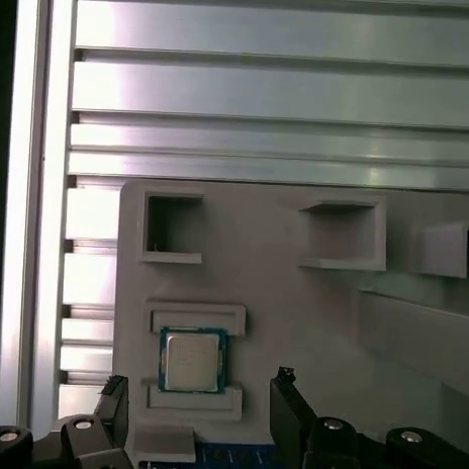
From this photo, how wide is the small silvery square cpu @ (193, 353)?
It measures about 1.5 inches.
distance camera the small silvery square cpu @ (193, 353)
The small silvery square cpu @ (193, 353) sits about 8.8 inches away.
